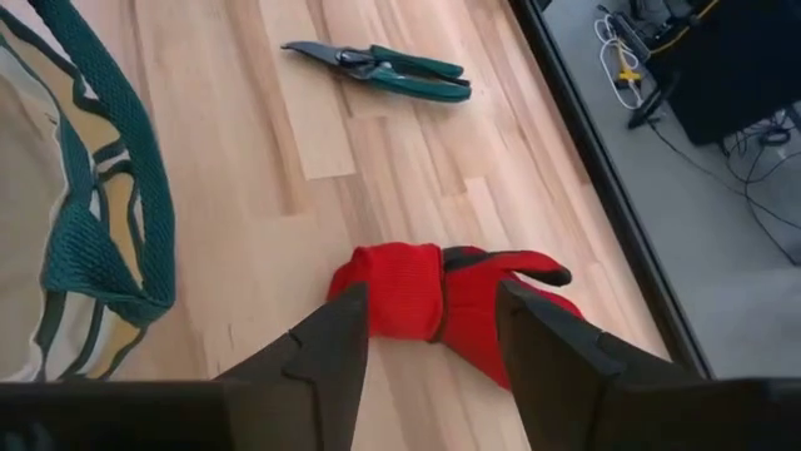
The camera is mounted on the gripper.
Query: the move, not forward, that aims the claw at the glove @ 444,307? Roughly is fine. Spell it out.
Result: Right: one inch, down: three inches.
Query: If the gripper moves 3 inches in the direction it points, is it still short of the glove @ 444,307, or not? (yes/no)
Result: Yes.
